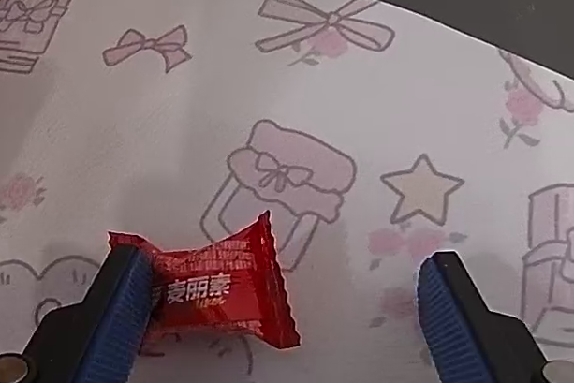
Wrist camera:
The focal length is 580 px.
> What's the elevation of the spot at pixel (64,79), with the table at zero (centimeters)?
It's 0 centimetres up.
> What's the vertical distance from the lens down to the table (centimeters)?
It's 13 centimetres up.
